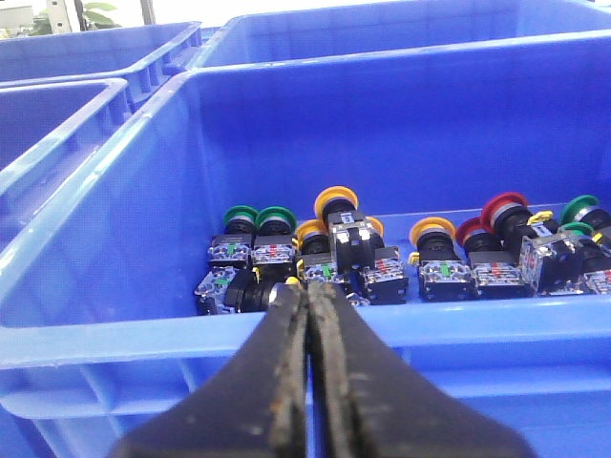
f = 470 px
red button in frame:
Yes
depth to the yellow button at (336, 200):
40.1 centimeters
the spot at pixel (394, 118)–the spot at pixel (307, 395) distance:
32.2 centimeters
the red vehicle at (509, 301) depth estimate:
No red vehicle in view
